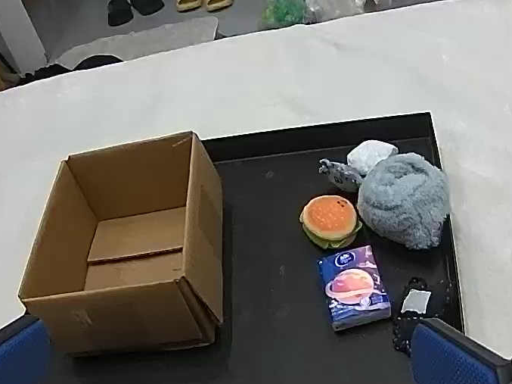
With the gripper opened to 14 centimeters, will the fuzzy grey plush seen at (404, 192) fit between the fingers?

Yes.

